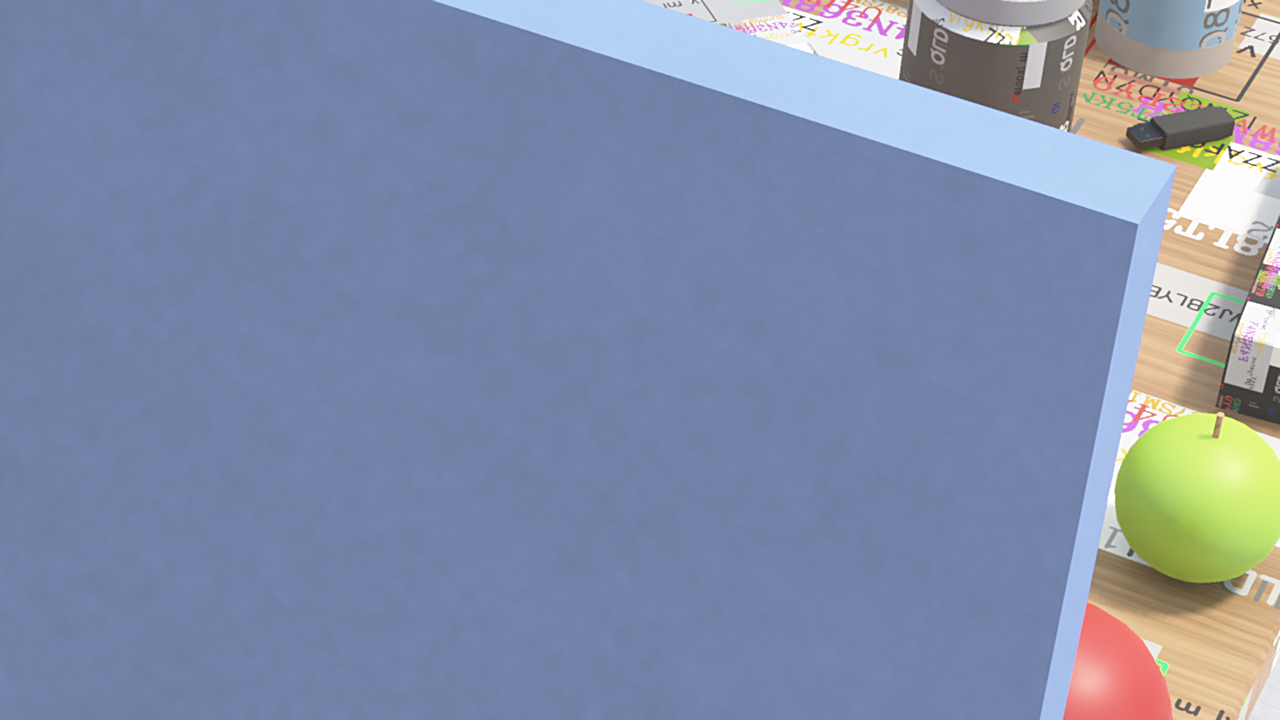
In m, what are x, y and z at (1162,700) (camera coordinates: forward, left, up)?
(0.892, -0.164, -0.107)

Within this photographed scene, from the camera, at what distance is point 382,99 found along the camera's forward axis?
53.0cm

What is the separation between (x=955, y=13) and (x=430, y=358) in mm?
634

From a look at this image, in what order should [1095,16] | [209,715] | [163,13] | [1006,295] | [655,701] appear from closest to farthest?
[1006,295] → [163,13] → [655,701] → [209,715] → [1095,16]

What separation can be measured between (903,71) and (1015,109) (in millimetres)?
54

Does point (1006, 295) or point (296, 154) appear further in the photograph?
point (296, 154)

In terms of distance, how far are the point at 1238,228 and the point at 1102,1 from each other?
155 mm

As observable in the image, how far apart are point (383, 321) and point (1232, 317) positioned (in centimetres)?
66.0

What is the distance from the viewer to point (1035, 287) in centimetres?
48.5

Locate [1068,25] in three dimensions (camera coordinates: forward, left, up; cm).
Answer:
(115.9, -17.4, 13.6)

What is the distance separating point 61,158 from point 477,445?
0.340ft

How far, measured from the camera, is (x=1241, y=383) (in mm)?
1096

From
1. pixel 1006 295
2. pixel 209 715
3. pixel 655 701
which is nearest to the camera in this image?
pixel 1006 295

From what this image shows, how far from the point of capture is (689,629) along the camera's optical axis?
56.9 cm

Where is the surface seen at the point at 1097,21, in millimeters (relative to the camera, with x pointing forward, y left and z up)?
(1318, -212, 157)

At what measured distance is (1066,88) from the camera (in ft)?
3.864

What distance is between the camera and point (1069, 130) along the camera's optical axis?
1.203 metres

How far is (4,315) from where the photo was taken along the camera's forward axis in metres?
0.615

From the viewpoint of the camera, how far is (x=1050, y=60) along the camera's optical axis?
1.160 m

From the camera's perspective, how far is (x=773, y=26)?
1.283 metres

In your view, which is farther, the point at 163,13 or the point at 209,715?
the point at 209,715

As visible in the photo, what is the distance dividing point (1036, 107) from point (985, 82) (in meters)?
0.026

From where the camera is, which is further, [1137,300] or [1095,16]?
[1095,16]
